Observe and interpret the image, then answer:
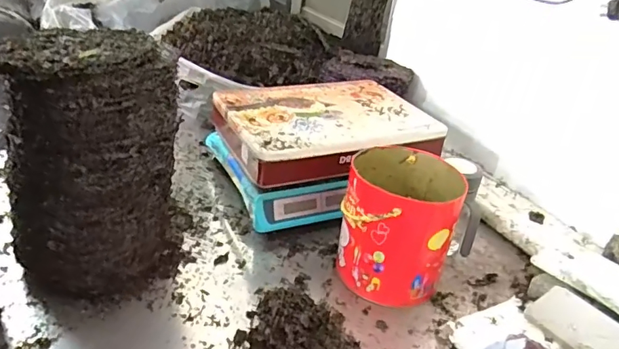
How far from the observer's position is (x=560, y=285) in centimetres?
70.5

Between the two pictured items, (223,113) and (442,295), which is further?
(223,113)

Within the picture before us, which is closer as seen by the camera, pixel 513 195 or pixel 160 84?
pixel 160 84

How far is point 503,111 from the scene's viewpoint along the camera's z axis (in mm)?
1005

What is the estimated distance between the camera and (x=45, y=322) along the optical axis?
0.613 meters

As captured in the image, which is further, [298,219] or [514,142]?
[514,142]

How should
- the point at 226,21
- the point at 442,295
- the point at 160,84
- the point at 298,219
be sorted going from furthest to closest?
the point at 226,21 > the point at 298,219 > the point at 442,295 > the point at 160,84

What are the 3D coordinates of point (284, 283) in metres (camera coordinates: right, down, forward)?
(-0.037, 0.164, 0.722)

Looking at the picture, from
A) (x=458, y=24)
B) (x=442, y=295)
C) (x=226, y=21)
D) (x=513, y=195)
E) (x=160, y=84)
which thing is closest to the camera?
(x=160, y=84)

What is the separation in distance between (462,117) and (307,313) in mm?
630

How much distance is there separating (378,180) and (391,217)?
16.2 centimetres

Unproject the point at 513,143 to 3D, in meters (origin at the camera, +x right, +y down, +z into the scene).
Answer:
(0.419, -0.064, 0.980)

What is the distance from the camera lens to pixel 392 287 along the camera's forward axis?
2.247ft

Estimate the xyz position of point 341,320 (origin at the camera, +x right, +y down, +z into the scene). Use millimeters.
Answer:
(45, 203, 665)

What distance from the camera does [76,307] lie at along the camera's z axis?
0.636 m

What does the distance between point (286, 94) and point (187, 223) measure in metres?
0.315

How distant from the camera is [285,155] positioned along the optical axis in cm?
73.1

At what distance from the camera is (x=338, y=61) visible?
3.721 ft

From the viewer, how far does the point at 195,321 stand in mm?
641

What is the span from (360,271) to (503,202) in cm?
37.3

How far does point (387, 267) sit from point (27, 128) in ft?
1.610

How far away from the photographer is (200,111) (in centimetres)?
114.3

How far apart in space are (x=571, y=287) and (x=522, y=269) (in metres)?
0.113
